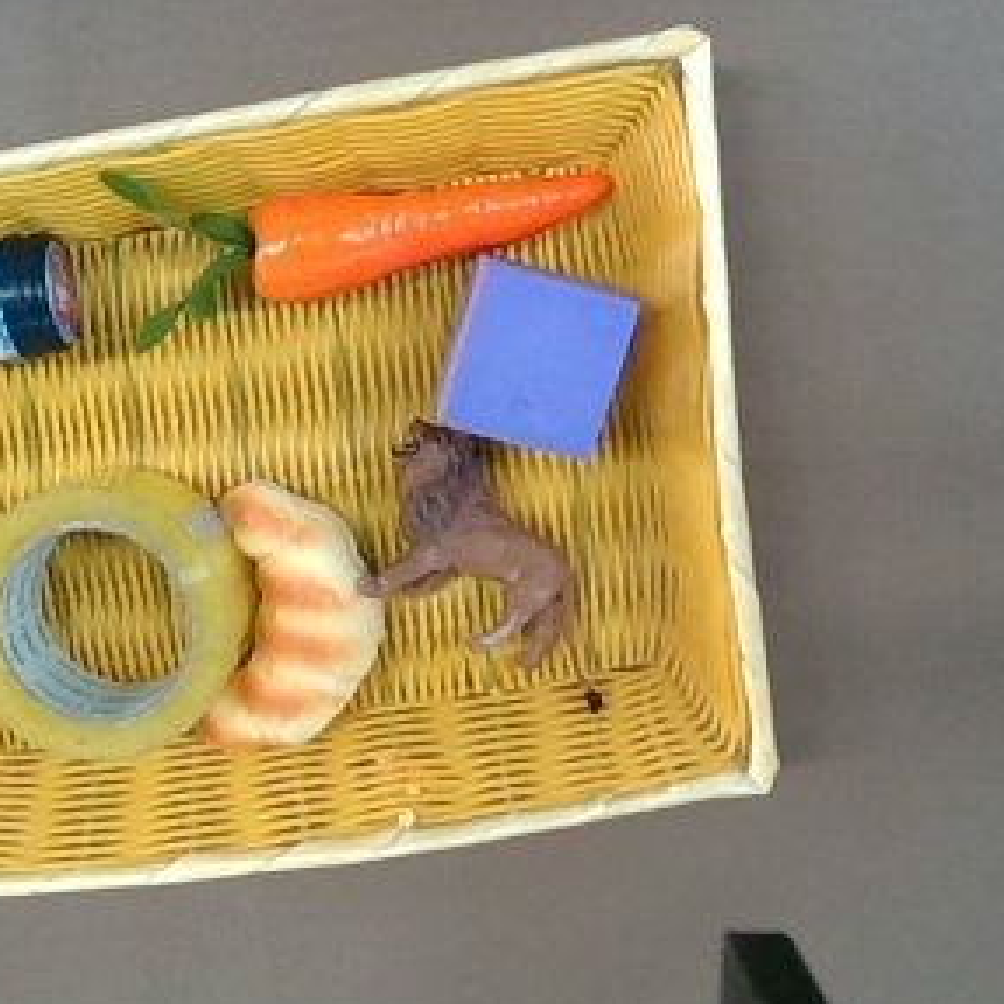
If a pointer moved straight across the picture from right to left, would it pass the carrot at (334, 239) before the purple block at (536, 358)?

No

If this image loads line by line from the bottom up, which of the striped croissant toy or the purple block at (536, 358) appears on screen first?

The striped croissant toy

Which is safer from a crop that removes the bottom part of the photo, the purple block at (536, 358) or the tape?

The purple block

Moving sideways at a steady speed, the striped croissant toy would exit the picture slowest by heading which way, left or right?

Right

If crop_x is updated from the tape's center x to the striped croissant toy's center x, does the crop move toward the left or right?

Right

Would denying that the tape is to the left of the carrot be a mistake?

Yes

